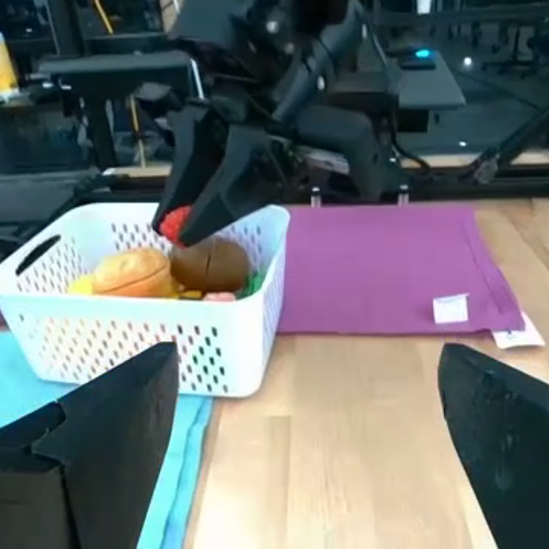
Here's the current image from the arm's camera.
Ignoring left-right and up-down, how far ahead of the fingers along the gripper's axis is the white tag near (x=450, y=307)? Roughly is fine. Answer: Approximately 0.26 metres.
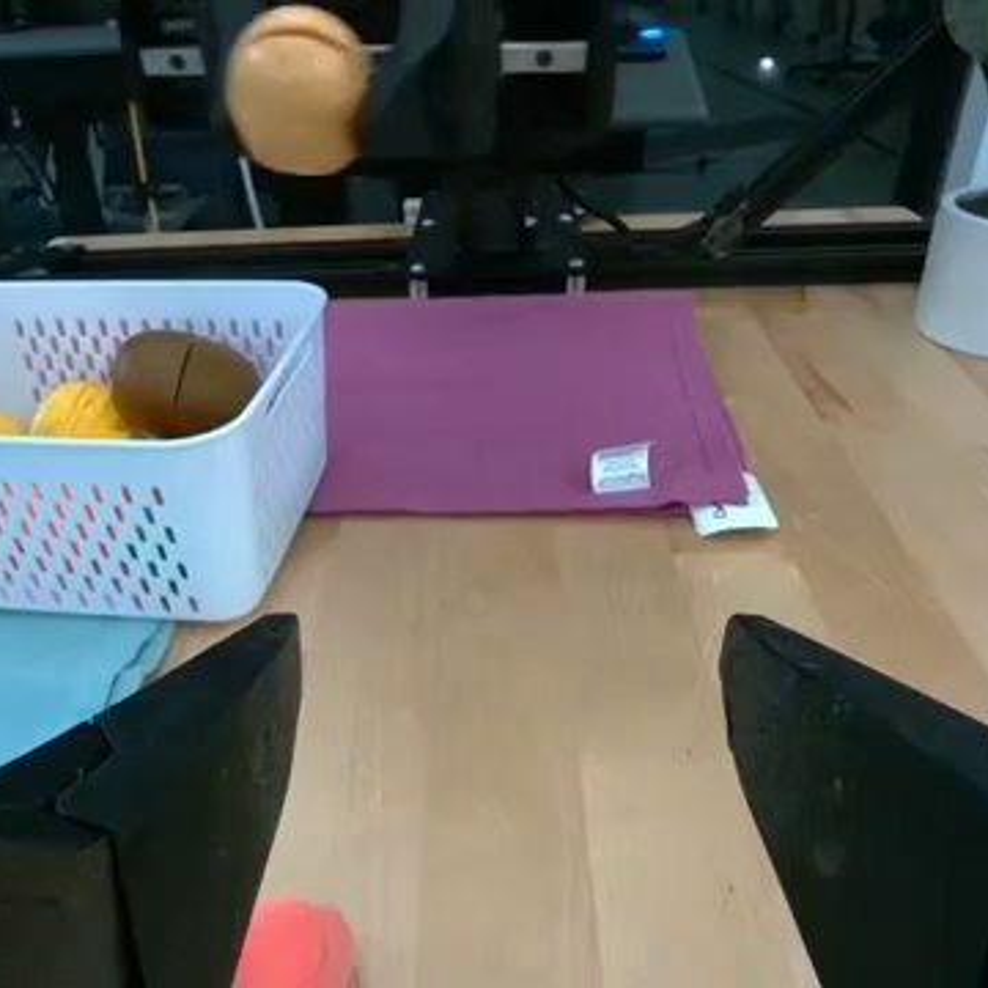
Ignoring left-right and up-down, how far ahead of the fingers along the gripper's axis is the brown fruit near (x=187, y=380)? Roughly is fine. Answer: Approximately 0.28 metres.
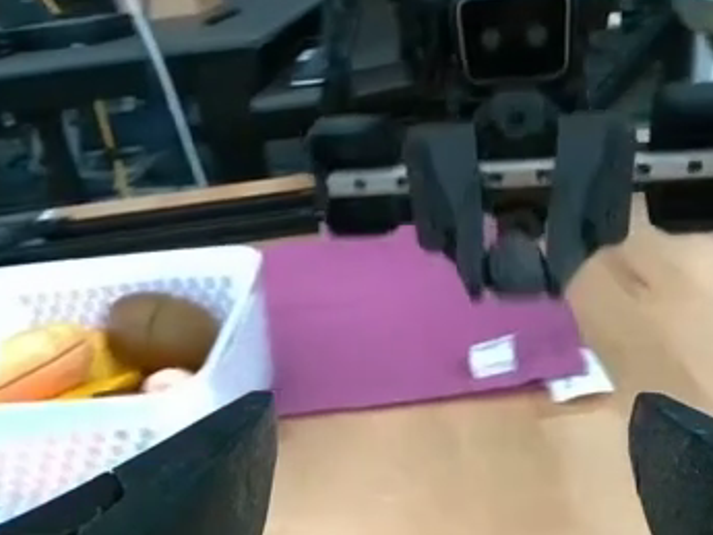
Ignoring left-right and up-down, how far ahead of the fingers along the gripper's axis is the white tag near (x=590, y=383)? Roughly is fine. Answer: Approximately 0.24 metres.
